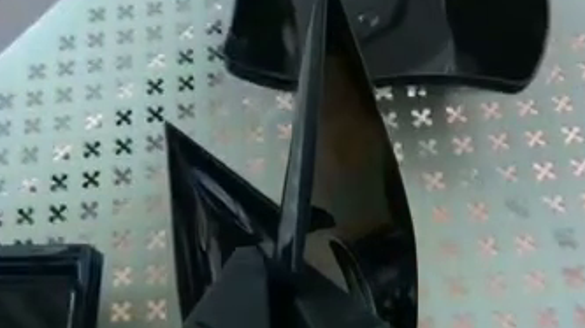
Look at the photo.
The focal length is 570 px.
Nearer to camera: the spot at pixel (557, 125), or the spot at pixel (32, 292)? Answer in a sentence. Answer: Of the spot at pixel (32, 292) and the spot at pixel (557, 125), the one nearer the lens is the spot at pixel (32, 292).
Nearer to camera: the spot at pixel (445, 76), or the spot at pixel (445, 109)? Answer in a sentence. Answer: Of the spot at pixel (445, 109) and the spot at pixel (445, 76), the one nearer the lens is the spot at pixel (445, 76).
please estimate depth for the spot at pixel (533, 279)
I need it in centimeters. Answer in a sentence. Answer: The depth of the spot at pixel (533, 279) is 17.3 cm.
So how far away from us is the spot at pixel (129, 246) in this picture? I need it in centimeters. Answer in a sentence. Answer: The spot at pixel (129, 246) has a depth from the camera of 17.9 cm.
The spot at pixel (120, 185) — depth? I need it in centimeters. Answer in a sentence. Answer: The distance from the camera to the spot at pixel (120, 185) is 18.7 cm.
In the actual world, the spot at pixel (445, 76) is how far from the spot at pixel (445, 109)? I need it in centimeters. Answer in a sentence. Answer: The actual distance between the spot at pixel (445, 76) and the spot at pixel (445, 109) is close to 3.8 cm.
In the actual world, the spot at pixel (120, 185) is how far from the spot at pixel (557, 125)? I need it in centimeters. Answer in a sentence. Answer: The spot at pixel (557, 125) lies at a distance from the spot at pixel (120, 185) of about 14.3 cm.
